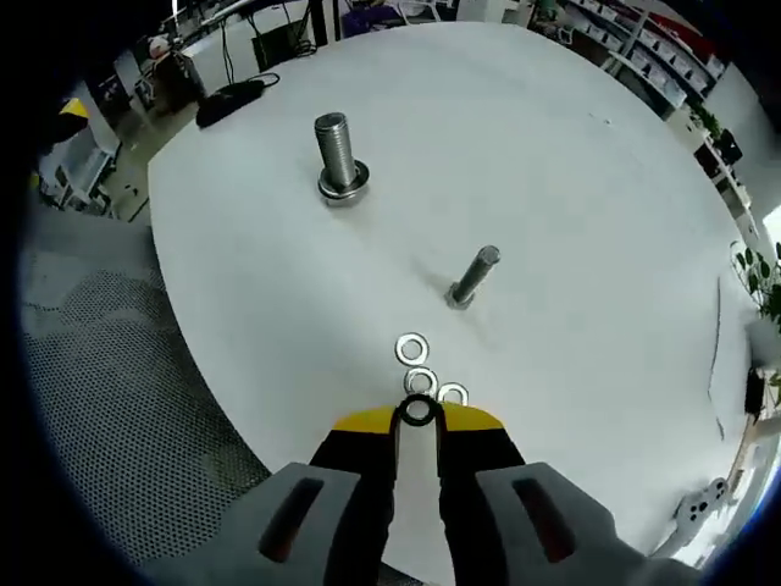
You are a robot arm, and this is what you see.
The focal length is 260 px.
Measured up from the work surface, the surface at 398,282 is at 0 mm.
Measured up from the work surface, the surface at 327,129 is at 64 mm.
